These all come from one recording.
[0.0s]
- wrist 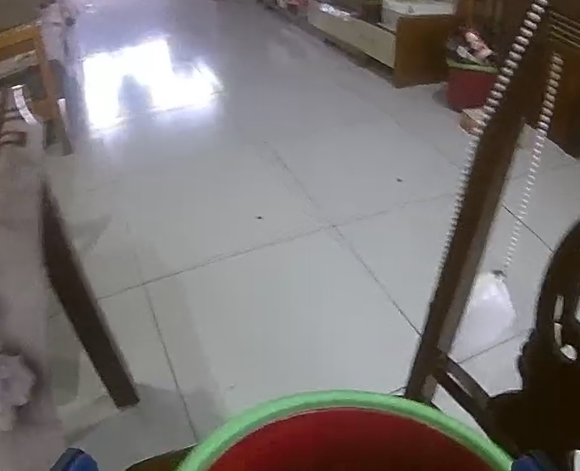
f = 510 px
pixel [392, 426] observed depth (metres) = 0.34
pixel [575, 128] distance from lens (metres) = 1.87
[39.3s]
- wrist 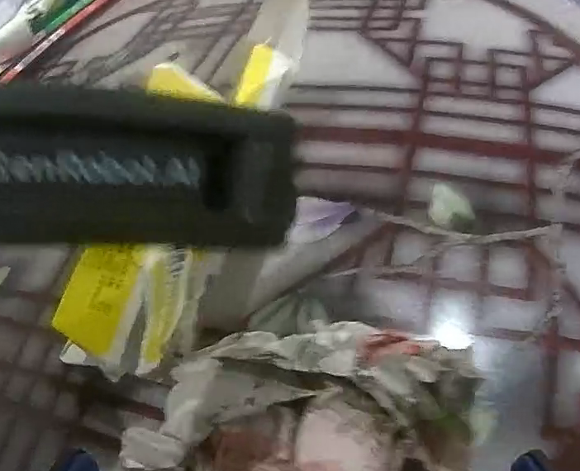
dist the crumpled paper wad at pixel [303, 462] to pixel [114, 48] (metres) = 0.34
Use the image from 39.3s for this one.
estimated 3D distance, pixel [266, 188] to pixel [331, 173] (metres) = 0.14
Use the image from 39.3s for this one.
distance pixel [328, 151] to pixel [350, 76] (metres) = 0.06
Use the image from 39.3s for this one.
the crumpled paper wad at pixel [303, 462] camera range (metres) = 0.08
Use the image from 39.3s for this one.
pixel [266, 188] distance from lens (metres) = 0.07
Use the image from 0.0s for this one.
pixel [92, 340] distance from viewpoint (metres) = 0.94
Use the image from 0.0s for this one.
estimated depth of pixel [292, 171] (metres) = 1.81
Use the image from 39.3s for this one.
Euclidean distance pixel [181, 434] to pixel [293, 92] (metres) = 0.19
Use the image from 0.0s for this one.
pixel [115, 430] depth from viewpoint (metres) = 1.03
